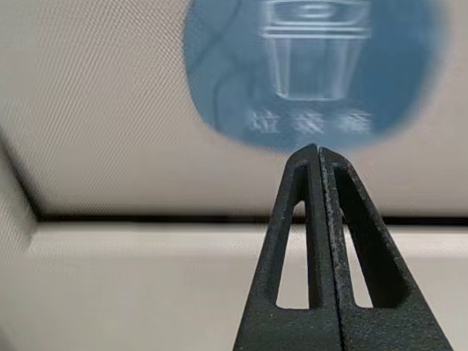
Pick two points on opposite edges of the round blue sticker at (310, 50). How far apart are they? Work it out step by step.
Physical span ≈ 10.1 cm
Opposite edges: (184, 54), (443, 47)
Apparent span = √((443 - 184)² + (54 - 47)²) = 259 px
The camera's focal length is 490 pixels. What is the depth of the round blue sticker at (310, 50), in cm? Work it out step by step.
Depth = focal length · physical span / apparent span = 490 · 10.1 / 259 = 19.1 cm
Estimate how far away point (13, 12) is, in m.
0.177
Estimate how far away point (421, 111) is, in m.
0.215
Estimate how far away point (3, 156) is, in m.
0.228
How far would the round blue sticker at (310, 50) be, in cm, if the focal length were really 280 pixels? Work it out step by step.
Depth = focal length · physical span / apparent span = 280 · 10.1 / 259 = 10.9 cm
